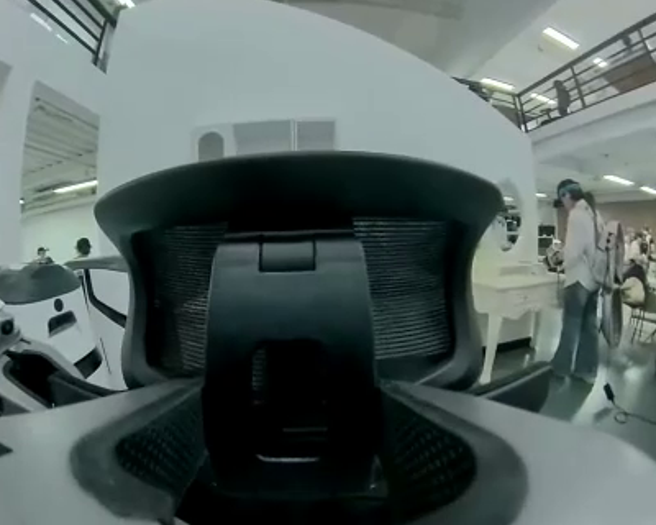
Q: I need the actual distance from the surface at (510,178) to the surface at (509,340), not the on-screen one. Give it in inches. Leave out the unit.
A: 60.4
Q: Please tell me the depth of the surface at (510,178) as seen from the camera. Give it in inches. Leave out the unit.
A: 79.7
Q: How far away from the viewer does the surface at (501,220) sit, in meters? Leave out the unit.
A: 2.103
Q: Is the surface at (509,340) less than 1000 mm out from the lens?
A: No
